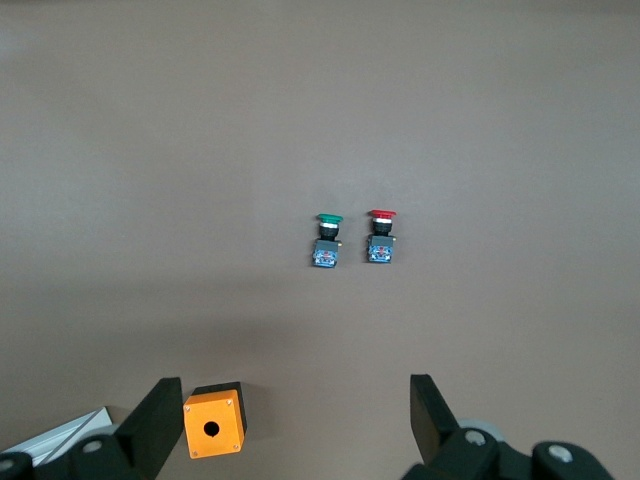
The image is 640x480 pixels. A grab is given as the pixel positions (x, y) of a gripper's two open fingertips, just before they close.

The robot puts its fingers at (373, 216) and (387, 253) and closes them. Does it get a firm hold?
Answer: No

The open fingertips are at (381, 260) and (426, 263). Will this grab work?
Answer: No

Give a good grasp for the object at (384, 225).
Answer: [[362, 234], [397, 239]]

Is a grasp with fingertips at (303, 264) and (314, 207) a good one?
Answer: No

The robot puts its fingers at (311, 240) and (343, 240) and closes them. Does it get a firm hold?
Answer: Yes

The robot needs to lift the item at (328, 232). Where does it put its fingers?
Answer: [[310, 237], [345, 243]]

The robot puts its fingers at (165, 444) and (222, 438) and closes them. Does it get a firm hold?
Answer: No

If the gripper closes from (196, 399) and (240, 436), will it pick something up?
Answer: No

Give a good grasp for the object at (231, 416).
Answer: [[188, 422], [248, 413]]

